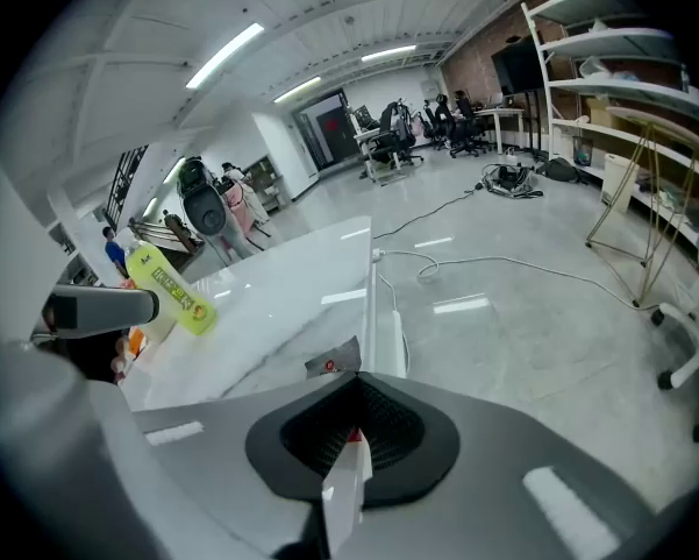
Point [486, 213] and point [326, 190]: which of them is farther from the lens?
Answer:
I think point [326, 190].
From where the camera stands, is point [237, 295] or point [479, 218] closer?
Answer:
Point [237, 295] sits closer.
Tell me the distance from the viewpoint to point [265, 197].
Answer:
Somewhere near 370 cm.
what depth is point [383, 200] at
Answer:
Approximately 171 cm.
